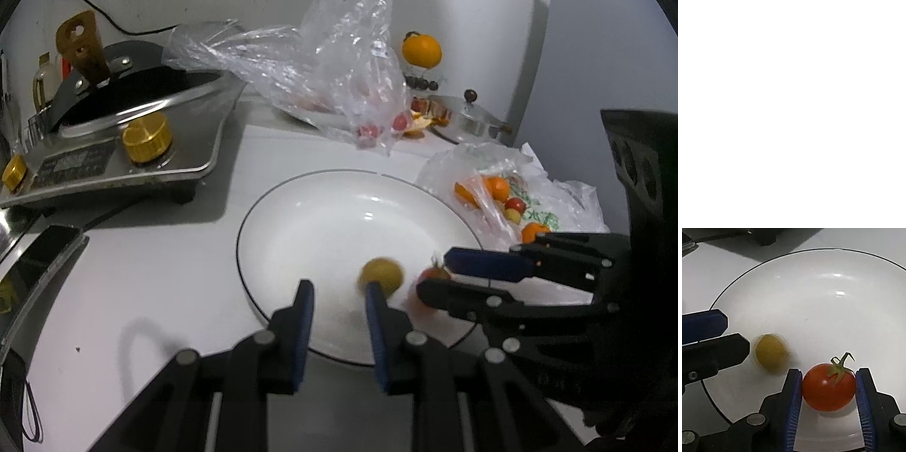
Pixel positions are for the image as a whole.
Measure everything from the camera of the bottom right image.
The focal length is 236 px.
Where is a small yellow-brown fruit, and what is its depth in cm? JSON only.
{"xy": [771, 350], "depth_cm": 15.6}
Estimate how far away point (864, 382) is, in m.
0.103
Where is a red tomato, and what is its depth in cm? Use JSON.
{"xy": [828, 388], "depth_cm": 11.3}
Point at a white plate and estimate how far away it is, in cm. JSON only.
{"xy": [832, 278], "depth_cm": 21.3}
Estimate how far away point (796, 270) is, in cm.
21.2
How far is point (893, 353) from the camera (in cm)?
16.3
